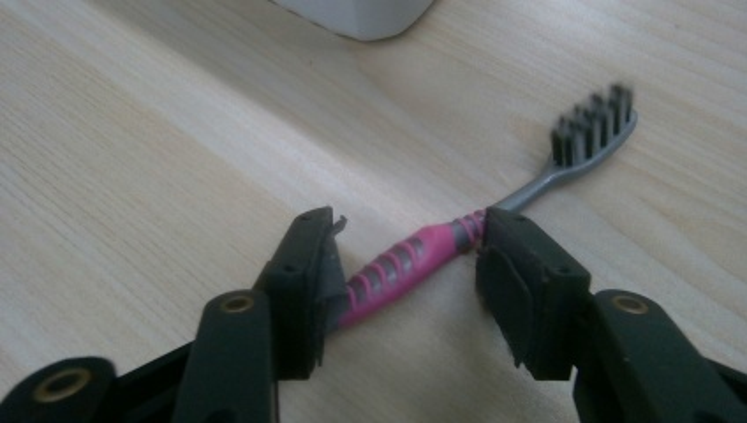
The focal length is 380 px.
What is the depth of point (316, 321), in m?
0.08
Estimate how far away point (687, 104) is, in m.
0.12
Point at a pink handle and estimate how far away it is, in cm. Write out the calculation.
Pixel: (416, 256)
Endpoints: (394, 245), (419, 281)
Apparent span = sqrt((419 - 394)^2 + (281 - 245)^2) = 44 px
Physical span ≈ 1.3 cm
Distance from the camera = focal length * physical span / apparent span = 380 * 1.3 / 44 = 11.2 cm
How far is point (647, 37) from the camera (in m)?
0.13
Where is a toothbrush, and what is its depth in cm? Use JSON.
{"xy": [589, 133], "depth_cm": 11.8}
